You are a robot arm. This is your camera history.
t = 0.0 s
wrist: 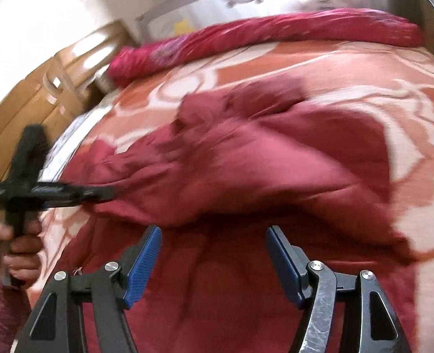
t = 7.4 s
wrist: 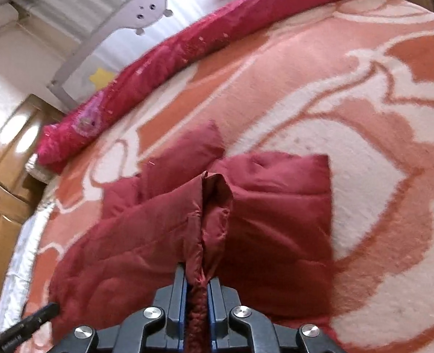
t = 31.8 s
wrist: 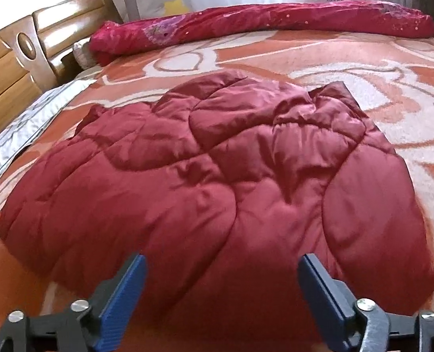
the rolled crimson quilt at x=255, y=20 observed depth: 35.9 inches
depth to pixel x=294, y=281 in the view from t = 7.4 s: 5.5 inches
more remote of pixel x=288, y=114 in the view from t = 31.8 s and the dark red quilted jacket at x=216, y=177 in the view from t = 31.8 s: Pixel x=288, y=114 in the view from t = 31.8 s
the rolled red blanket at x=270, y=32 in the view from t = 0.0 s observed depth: 24.3 inches
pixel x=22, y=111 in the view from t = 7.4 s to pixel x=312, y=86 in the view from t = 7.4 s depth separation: 32.5 inches
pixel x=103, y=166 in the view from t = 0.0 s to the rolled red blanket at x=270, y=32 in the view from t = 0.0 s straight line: 31.1 inches
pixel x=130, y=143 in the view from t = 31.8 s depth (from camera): 9.6 inches
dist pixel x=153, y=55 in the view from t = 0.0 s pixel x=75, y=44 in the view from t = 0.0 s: 29.7 inches
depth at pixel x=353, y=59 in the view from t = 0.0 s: 14.8 inches
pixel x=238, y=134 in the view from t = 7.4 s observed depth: 13.7 inches
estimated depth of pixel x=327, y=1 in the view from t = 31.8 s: 44.5 inches
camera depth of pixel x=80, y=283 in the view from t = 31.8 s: 7.0 inches
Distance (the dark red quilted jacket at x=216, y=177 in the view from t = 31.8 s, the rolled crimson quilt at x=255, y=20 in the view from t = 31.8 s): 39.7 inches
